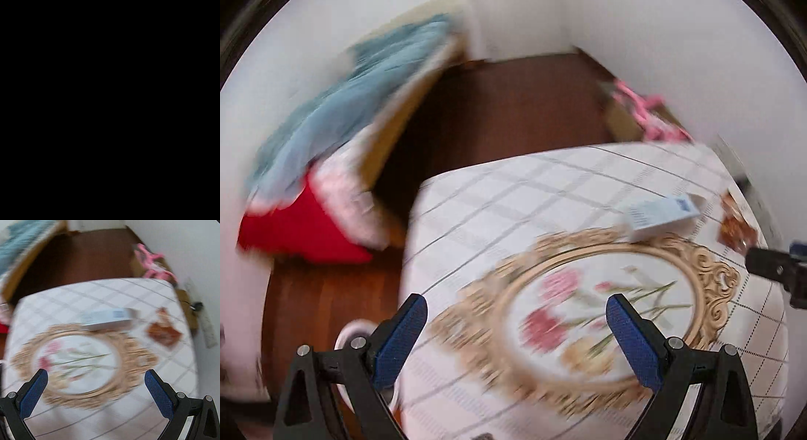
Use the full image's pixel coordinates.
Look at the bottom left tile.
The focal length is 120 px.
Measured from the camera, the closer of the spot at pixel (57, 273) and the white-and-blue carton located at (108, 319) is the white-and-blue carton located at (108, 319).
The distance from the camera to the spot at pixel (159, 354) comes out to 25.2 centimeters.
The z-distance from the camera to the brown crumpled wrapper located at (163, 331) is 25.1 centimeters.
